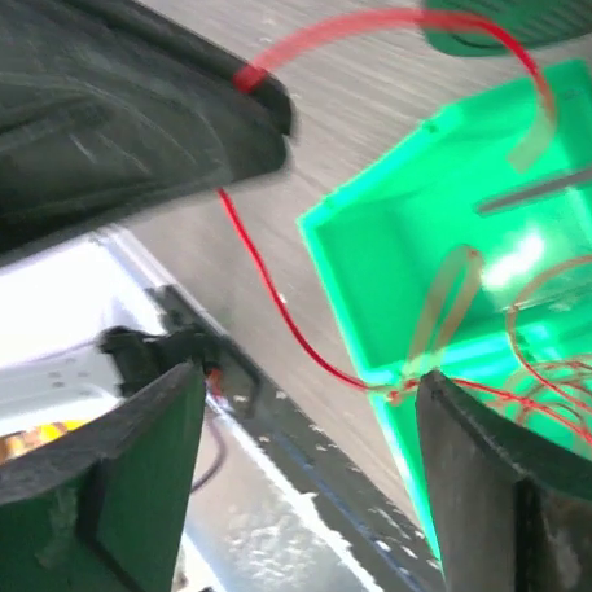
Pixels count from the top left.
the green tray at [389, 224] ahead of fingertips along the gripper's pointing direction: 22.3 centimetres
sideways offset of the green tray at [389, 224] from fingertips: right: 5.4 centimetres
